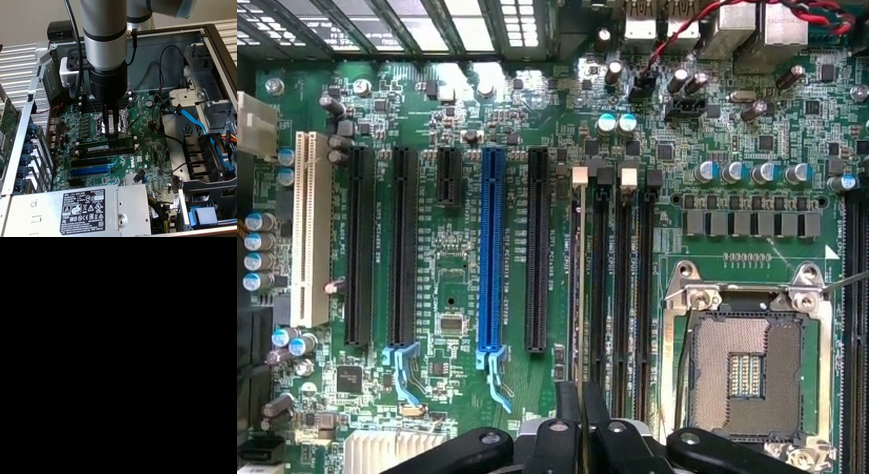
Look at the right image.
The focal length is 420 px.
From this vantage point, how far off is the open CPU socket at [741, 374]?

It's roughly 7.4 in from the lens.

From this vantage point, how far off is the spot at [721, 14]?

It's roughly 6.5 in from the lens.

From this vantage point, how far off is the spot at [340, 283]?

It's roughly 7.3 in from the lens.

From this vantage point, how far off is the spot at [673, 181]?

It's roughly 7.5 in from the lens.

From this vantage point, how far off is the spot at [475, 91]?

It's roughly 7.6 in from the lens.

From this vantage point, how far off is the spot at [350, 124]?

It's roughly 7.5 in from the lens.

